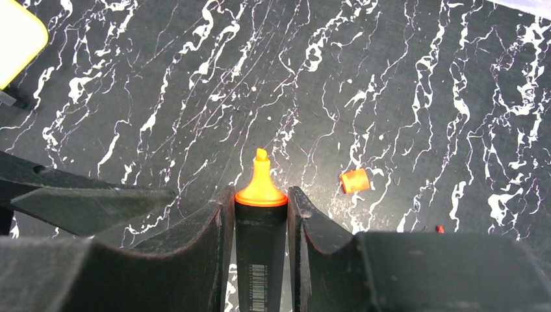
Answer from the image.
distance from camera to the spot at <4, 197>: 6 inches
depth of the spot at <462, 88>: 15 inches
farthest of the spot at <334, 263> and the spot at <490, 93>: The spot at <490, 93>
